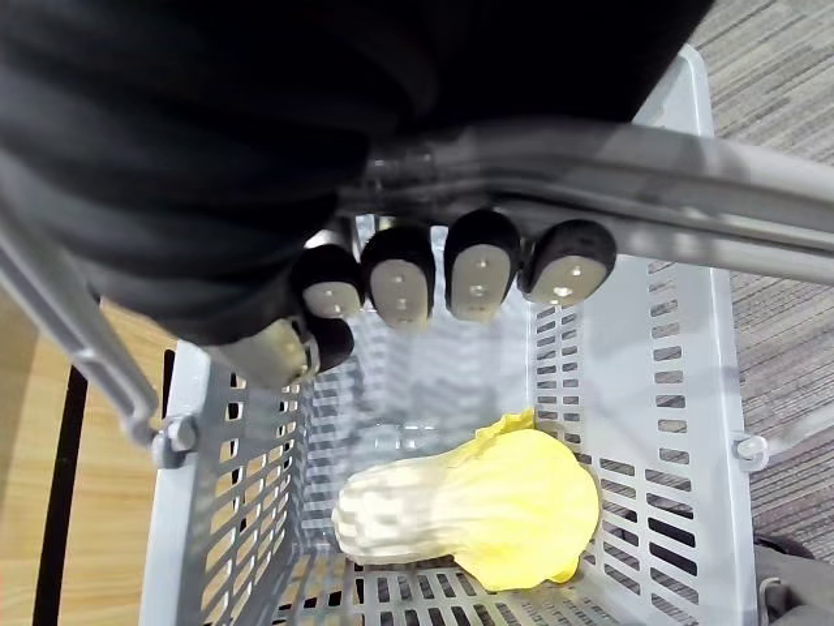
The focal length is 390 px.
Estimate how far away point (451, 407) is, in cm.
35.0
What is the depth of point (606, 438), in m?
0.254
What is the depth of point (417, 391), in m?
0.354
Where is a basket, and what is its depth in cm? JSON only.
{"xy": [627, 374], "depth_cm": 23.8}
